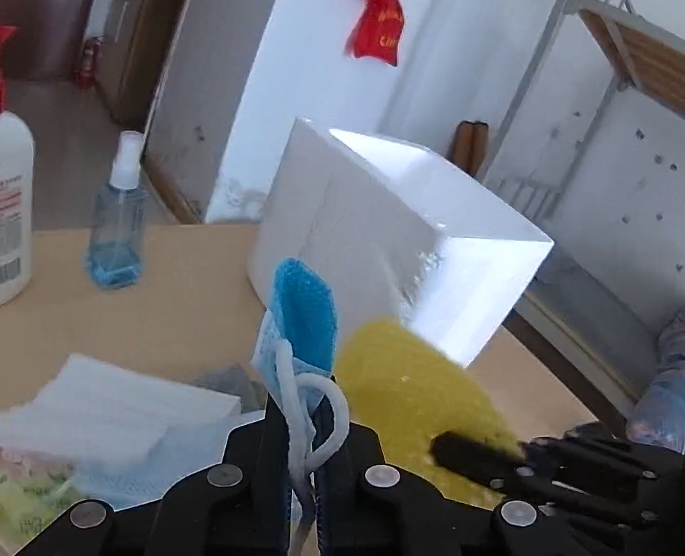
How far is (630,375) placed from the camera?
1.275 metres

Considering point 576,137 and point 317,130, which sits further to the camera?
point 576,137

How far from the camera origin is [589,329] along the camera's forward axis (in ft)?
4.695

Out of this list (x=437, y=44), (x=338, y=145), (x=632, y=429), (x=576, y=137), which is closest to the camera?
(x=338, y=145)

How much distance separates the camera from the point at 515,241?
295 mm

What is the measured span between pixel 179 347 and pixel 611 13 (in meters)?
1.579

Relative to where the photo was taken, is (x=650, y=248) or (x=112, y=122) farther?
(x=112, y=122)

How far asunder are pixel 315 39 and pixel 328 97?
267mm

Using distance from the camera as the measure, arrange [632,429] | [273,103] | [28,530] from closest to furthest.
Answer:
[28,530] < [632,429] < [273,103]

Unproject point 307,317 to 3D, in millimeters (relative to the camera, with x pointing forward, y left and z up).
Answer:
(102, 8, -9)

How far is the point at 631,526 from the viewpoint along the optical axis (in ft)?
0.408

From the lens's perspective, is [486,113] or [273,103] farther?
[486,113]

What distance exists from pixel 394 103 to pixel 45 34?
2.957m

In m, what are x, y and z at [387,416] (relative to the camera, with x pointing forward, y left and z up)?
(0.187, -0.020, -0.061)

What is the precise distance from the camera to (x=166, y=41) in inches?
86.46

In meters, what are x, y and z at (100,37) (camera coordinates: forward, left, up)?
(2.889, 1.985, 2.039)

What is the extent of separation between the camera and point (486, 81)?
2.225m

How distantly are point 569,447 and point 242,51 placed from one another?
1.619 m

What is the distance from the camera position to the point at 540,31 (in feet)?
7.249

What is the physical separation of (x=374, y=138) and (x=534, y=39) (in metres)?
2.550

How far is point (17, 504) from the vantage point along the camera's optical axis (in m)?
0.152

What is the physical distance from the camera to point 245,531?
65 millimetres

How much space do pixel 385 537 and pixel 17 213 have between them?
296 millimetres
